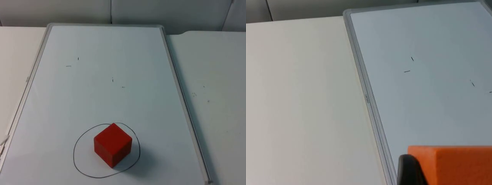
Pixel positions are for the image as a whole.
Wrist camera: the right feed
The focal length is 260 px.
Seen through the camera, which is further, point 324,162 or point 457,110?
point 457,110

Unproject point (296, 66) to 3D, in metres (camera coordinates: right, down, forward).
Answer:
(-0.151, -0.055, 0.555)

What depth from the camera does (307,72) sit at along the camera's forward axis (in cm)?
54.4

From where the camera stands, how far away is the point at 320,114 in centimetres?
48.0

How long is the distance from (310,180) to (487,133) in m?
0.30

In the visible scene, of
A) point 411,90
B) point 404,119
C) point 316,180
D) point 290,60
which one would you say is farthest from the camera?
point 290,60

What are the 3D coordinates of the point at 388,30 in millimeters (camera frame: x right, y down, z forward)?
(47, -146, 629)

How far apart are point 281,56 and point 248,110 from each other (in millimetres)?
144

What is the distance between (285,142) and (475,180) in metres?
0.40

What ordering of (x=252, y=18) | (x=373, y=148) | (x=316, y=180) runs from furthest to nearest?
(x=252, y=18) → (x=373, y=148) → (x=316, y=180)

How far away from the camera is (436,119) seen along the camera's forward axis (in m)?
0.47

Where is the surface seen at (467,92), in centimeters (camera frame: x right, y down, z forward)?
(19.3, 0.1, 51.4)

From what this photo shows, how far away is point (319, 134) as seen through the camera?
0.45 m

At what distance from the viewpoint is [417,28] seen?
638 mm

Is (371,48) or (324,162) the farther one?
(371,48)

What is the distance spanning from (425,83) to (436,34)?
0.533 feet

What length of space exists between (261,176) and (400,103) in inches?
10.32

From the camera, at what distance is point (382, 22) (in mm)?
648

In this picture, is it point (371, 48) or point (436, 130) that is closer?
point (436, 130)

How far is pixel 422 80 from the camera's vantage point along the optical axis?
53.2cm

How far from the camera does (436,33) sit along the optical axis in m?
0.63

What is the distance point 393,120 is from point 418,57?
0.578ft

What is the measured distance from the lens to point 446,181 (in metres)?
0.09
